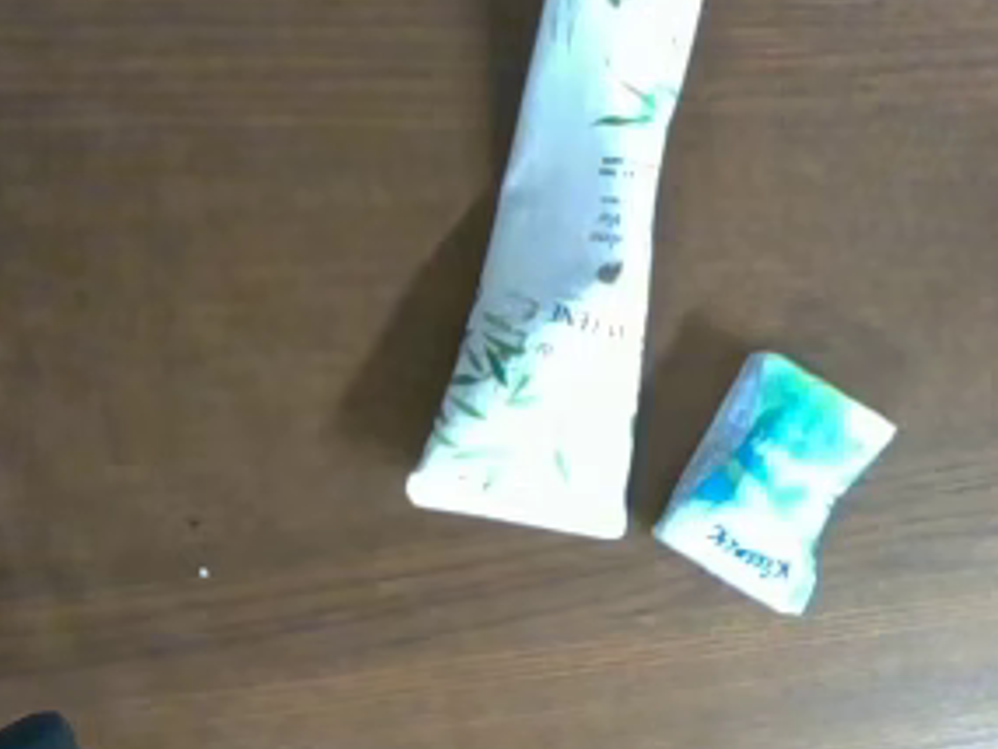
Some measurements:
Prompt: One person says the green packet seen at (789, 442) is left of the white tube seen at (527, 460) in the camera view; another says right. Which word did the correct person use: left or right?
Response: right

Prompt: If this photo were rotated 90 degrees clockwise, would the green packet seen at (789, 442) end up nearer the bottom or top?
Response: bottom

